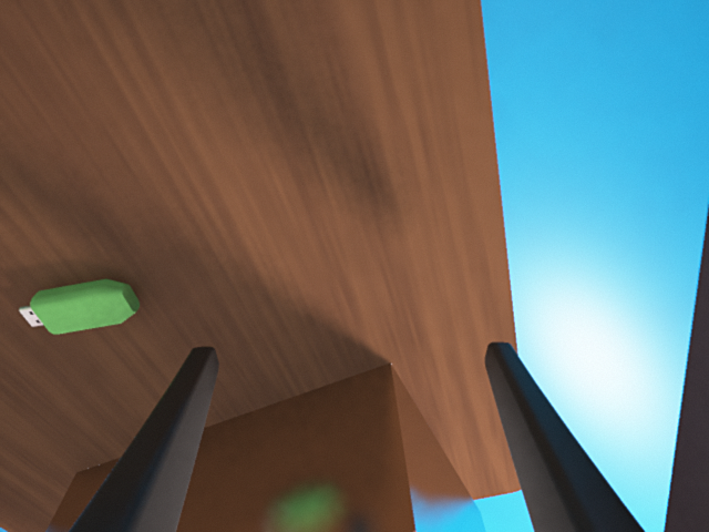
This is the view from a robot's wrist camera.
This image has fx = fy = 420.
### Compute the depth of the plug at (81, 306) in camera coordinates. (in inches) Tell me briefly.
The plug at (81, 306) is at a depth of 5.1in.

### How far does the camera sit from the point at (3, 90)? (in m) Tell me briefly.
Seen from the camera, the point at (3, 90) lies at a depth of 0.103m.

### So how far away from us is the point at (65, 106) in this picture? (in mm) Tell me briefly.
The point at (65, 106) is at a depth of 106mm.

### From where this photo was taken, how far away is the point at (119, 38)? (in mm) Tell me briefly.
Seen from the camera, the point at (119, 38) lies at a depth of 98mm.

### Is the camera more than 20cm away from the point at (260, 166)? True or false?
False

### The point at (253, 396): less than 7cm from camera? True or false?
False

